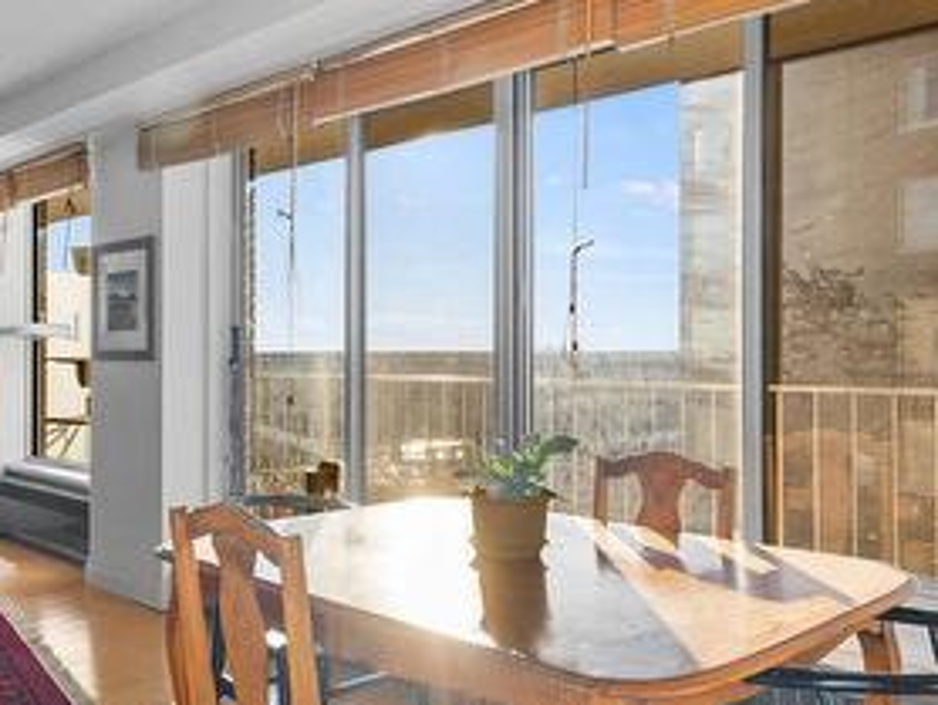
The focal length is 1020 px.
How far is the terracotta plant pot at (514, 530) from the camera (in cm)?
198.0
